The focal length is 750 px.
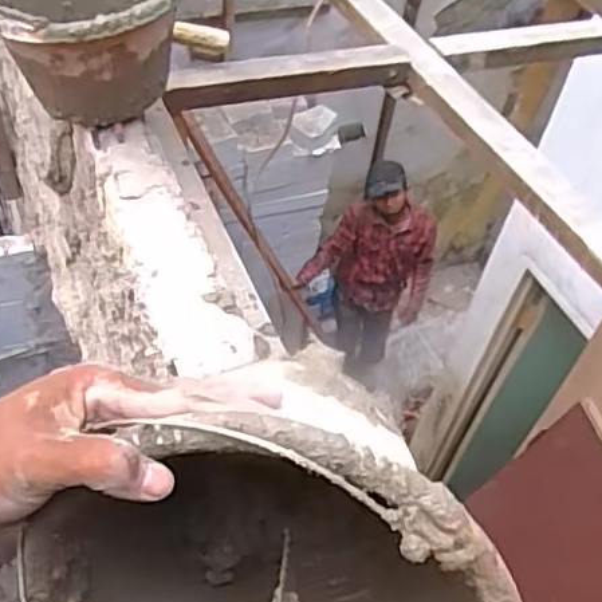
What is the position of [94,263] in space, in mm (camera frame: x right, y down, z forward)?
(-283, -50, 996)

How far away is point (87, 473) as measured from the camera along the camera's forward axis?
0.314 meters

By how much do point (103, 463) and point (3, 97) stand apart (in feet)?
6.367

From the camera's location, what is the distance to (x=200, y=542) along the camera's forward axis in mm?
500

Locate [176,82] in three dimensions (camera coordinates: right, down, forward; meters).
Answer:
(-0.189, -0.324, 1.105)

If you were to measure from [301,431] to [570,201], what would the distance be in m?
0.823

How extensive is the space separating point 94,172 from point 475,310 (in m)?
2.184

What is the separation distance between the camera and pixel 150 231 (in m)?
0.799

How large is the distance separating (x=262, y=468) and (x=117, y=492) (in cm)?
24.2

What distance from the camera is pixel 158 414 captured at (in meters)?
0.337

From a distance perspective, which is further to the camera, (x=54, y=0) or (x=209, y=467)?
(x=54, y=0)

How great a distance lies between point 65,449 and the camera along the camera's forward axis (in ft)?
1.035

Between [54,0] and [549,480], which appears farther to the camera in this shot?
[549,480]

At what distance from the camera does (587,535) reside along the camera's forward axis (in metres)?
2.063

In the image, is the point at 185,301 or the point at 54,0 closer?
the point at 185,301

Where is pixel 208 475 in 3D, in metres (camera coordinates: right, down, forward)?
(-0.071, 0.132, 0.558)

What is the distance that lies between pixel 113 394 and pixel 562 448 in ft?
7.015

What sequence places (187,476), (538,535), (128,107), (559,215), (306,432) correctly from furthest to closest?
(538,535), (559,215), (128,107), (187,476), (306,432)

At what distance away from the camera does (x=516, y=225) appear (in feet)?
8.039

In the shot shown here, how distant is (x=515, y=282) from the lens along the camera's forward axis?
99.67 inches

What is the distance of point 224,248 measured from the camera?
34.78 inches

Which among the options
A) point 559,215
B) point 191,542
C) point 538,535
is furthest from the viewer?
point 538,535

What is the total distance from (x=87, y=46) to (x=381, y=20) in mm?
743
